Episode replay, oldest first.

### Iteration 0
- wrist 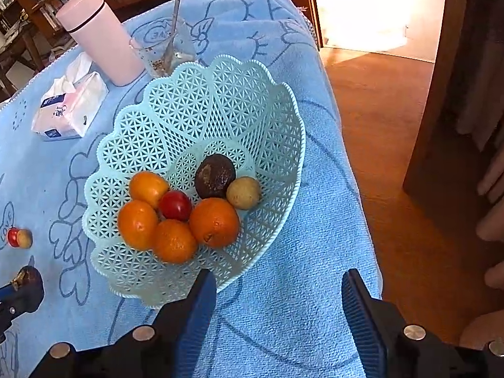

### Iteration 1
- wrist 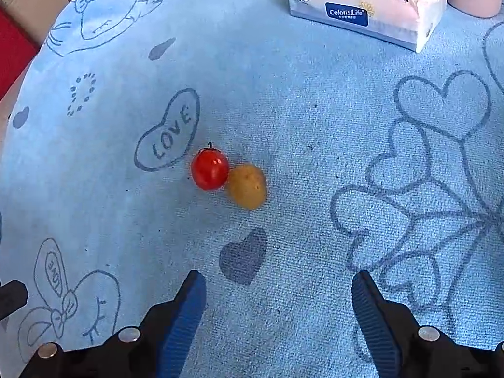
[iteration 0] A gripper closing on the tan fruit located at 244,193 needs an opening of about 2.6 centimetres.
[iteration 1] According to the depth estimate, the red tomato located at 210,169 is 18.7 centimetres from the camera.
